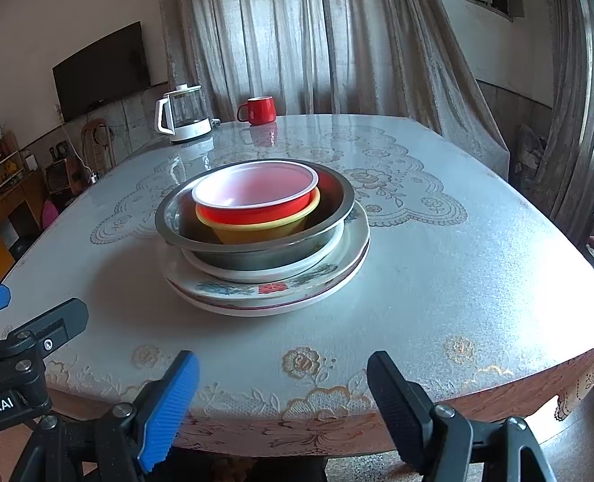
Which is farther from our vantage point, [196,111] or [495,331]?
[196,111]

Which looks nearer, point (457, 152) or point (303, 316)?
point (303, 316)

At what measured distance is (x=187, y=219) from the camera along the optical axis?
0.25m

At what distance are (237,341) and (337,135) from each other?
1.984 ft

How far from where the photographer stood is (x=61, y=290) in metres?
0.26

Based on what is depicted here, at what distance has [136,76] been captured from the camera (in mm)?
1675

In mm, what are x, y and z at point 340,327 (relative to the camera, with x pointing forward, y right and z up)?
(209, 34, -67)

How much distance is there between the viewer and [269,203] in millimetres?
210

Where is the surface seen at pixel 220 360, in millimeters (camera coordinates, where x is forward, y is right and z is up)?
(187, -57, -88)

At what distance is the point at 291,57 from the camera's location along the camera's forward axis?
65.10 inches

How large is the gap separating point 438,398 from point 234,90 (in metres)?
2.11

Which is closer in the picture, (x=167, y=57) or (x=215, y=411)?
(x=215, y=411)

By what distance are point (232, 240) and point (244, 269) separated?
32 millimetres

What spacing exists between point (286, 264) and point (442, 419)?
0.522 feet

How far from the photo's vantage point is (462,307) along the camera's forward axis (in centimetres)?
21.6

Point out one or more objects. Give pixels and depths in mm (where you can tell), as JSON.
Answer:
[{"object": "glass kettle", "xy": [184, 112]}, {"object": "lace-covered table", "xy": [447, 279]}, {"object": "metal bowl", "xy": [261, 257], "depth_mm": 201}, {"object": "yellow bowl", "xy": [252, 232], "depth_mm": 219}, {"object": "red bowl", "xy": [252, 189], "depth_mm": 288}, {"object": "red mug", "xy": [258, 111], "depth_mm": 812}]

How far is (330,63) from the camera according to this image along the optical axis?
1.67 metres

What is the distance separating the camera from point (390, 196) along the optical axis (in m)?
0.39
